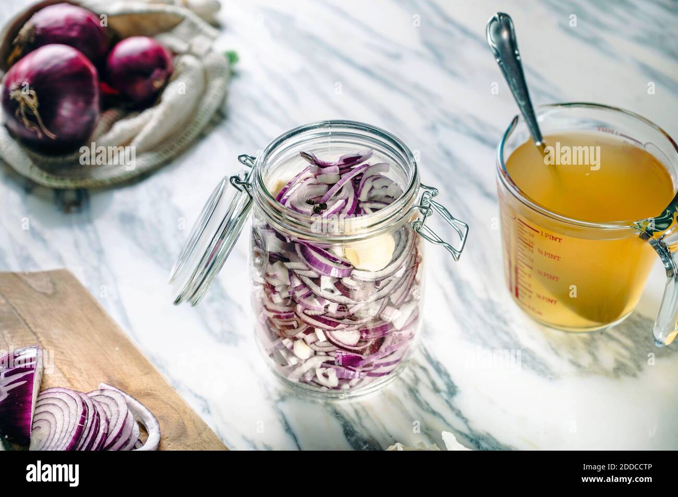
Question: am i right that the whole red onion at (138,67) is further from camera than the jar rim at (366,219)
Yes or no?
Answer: Yes

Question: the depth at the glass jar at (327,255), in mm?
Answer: 574 millimeters.

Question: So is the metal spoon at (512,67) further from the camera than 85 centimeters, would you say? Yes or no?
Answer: No

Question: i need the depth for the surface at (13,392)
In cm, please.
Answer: 62.5 centimeters from the camera.

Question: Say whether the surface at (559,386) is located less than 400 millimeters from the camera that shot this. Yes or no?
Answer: No

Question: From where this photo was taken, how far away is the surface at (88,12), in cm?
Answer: Somewhere near 81.2 centimeters.

